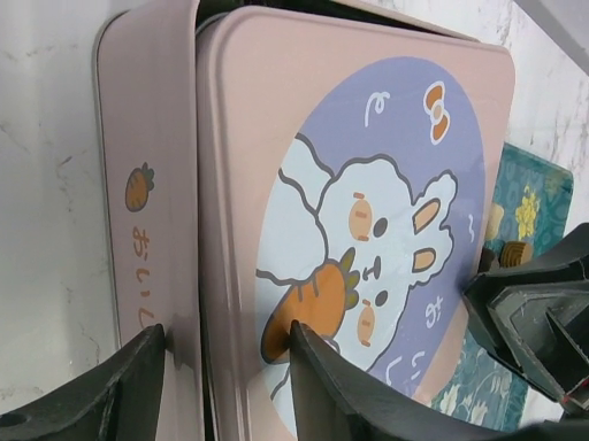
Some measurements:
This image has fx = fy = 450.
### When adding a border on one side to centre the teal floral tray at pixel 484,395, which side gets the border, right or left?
right

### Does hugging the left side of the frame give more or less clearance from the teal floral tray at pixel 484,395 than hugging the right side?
more

